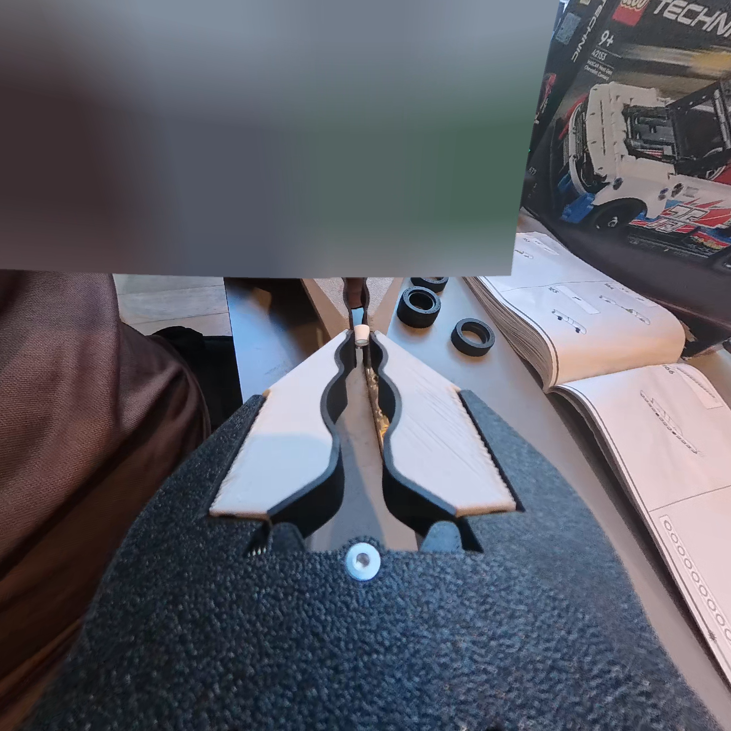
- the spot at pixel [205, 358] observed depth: 0.394m
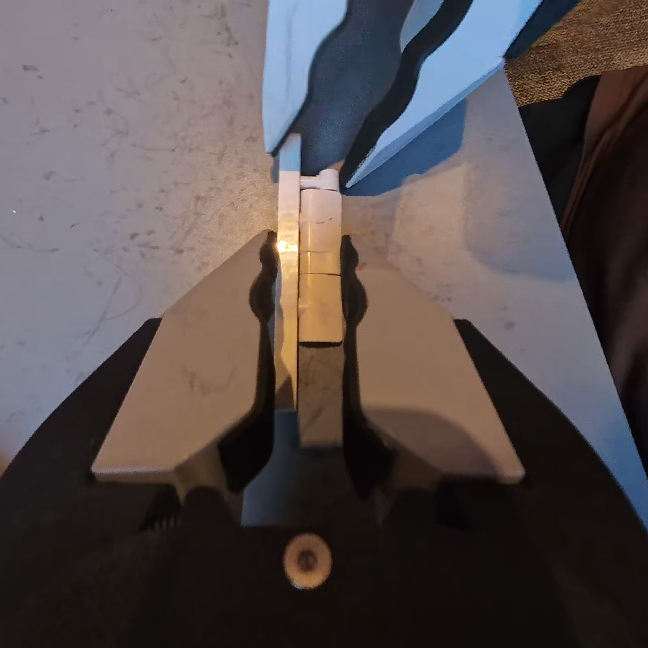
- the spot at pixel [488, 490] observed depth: 0.066m
